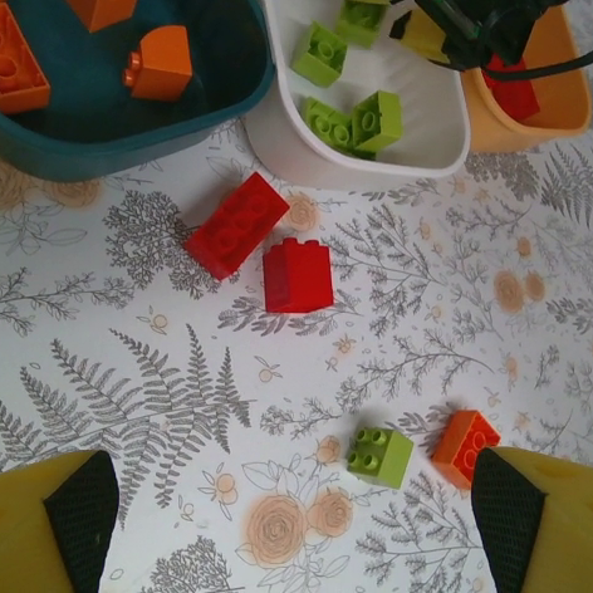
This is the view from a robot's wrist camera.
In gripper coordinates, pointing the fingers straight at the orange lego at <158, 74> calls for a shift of 2.9 inches to the left and 2.5 inches up.
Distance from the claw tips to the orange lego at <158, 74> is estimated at 10.0 inches.
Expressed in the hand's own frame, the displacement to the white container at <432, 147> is 4.3 inches to the right, 0.4 inches up and 12.2 inches forward.
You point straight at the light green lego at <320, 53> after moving 0.9 inches to the right and 2.9 inches up.
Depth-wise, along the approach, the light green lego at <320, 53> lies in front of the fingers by 12.4 inches.
